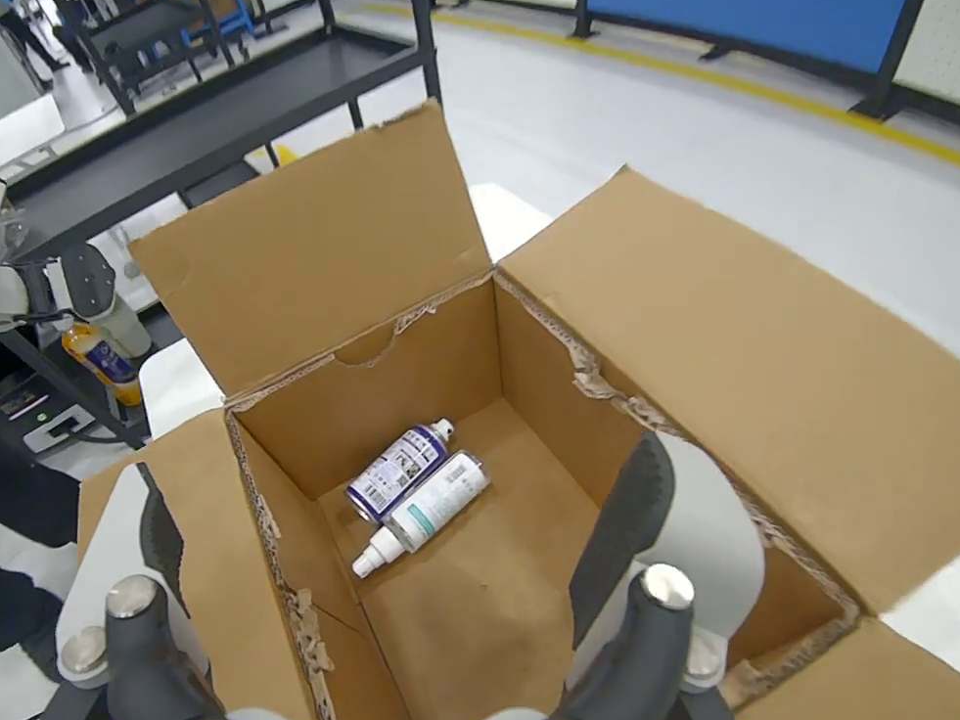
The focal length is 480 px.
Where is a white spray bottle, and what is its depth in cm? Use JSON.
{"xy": [425, 509], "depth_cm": 38.6}
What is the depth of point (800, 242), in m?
1.365
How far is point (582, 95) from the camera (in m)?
2.094
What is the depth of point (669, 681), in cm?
6.2
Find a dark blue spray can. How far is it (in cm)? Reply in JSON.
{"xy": [398, 471], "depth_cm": 40.6}
